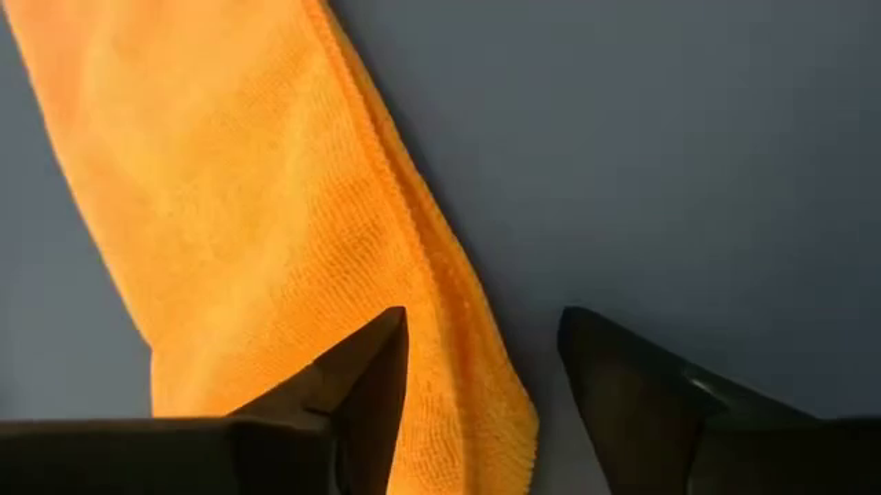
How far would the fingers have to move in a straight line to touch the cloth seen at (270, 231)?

I estimate 7.6 cm.

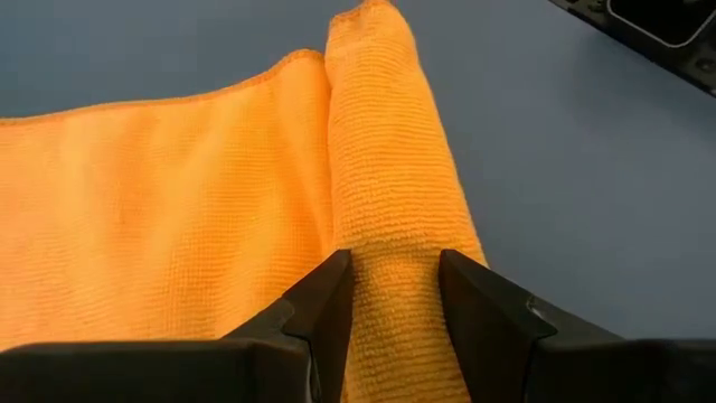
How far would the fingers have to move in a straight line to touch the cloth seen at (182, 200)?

I estimate 8.5 cm.

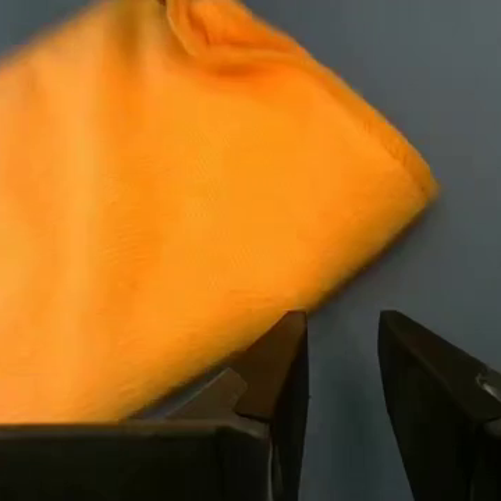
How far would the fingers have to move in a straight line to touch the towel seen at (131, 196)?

I estimate 7.9 cm.

